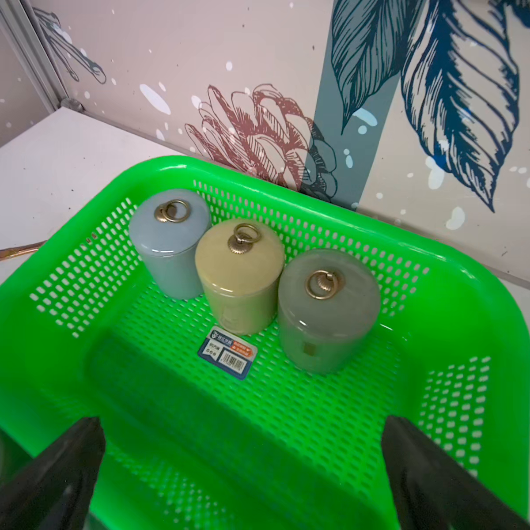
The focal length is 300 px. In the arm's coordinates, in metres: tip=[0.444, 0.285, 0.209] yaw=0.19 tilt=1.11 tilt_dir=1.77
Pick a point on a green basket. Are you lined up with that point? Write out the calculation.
Green basket: at (259, 451)
Going straight down, the gripper lands at: (246, 475)
Offset right in the image ~ 0.012 m
Offset up in the image ~ 0.016 m
Image right, in the arm's axes = (cos(yaw), sin(yaw)) = (cos(0.19), sin(0.19)) = (0.982, 0.189)
Image up, in the arm's axes = (-sin(yaw), cos(yaw)) = (-0.189, 0.982)
Move = offset right * image right + offset up * image up = 0.012 * (0.982, 0.189) + 0.016 * (-0.189, 0.982) = (0.009, 0.018) m
Target = tip + move = (0.444, 0.285) + (0.009, 0.018) = (0.453, 0.303) m
Length of the move = sqrt(0.009**2 + 0.018**2) = 0.02012 m
Lined up (within 0.02 m)? 0.02012 >= 0.02, so no
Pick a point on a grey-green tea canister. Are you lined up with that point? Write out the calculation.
Grey-green tea canister: at (331, 302)
Going straight down, the gripper lands at: (246, 475)
Offset right in the image ~ 0.067 m
Offset up in the image ~ 0.097 m
Image right, in the arm's axes = (cos(yaw), sin(yaw)) = (cos(0.19), sin(0.19)) = (0.982, 0.189)
Image up, in the arm's axes = (-sin(yaw), cos(yaw)) = (-0.189, 0.982)
Move = offset right * image right + offset up * image up = 0.067 * (0.982, 0.189) + 0.097 * (-0.189, 0.982) = (0.047, 0.108) m
Target = tip + move = (0.444, 0.285) + (0.047, 0.108) = (0.491, 0.393) m
Length of the move = sqrt(0.047**2 + 0.108**2) = 0.118 m
Lined up (within 0.02 m)? 0.118 >= 0.02, so no
